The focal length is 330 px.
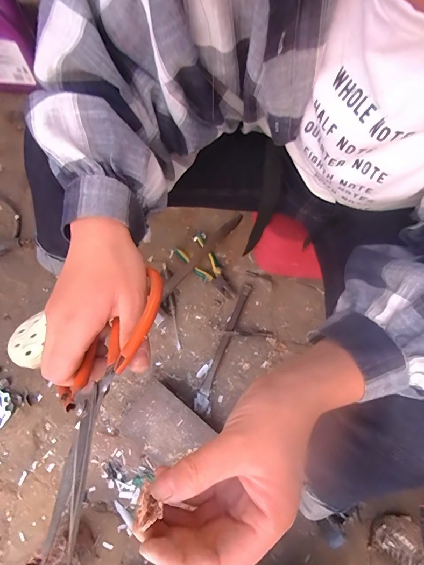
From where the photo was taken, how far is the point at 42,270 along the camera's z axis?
78.9cm

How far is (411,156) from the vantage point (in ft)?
0.853

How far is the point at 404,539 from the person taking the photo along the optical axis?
0.636 m

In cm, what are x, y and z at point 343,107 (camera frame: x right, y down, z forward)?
(10.0, -13.3, 25.3)

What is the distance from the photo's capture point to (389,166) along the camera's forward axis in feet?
0.913

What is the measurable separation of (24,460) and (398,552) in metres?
0.750

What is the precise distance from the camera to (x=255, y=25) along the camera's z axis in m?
0.236

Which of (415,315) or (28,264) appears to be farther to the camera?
(28,264)

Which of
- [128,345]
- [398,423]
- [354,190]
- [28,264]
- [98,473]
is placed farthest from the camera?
[28,264]

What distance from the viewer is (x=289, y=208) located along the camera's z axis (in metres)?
0.552

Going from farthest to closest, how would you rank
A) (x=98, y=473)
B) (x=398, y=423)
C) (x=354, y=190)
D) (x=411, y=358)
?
(x=98, y=473) → (x=354, y=190) → (x=398, y=423) → (x=411, y=358)

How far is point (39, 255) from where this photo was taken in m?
0.565

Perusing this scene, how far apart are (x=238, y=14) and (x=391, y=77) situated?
131mm

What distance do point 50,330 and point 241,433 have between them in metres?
0.160

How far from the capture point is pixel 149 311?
0.243 meters

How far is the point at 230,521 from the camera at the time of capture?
20.0 centimetres

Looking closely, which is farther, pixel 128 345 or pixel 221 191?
pixel 221 191

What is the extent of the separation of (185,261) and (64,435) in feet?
1.527

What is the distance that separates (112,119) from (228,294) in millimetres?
571

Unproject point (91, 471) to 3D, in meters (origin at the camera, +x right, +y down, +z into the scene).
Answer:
(-0.245, 0.384, 0.677)

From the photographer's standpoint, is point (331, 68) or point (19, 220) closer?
point (331, 68)

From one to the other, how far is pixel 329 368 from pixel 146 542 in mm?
160

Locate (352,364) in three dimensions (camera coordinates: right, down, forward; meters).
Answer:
(0.105, 0.061, 0.250)
